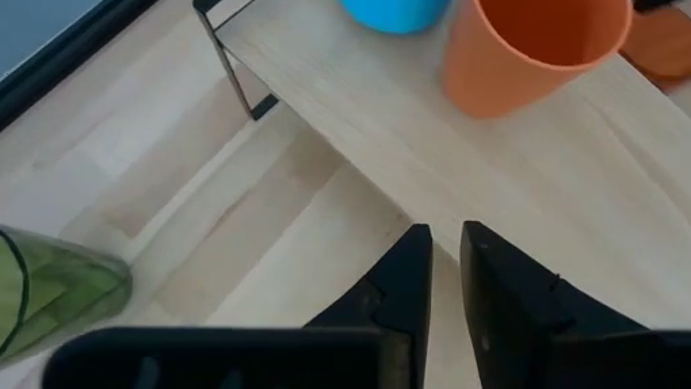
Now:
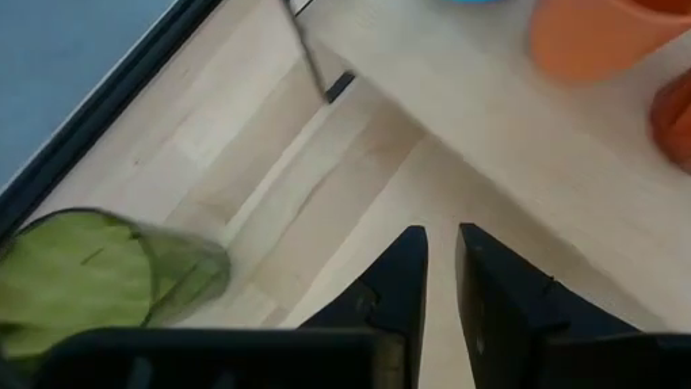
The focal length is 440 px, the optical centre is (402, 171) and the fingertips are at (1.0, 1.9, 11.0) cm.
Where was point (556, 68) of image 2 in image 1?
[464, 104]
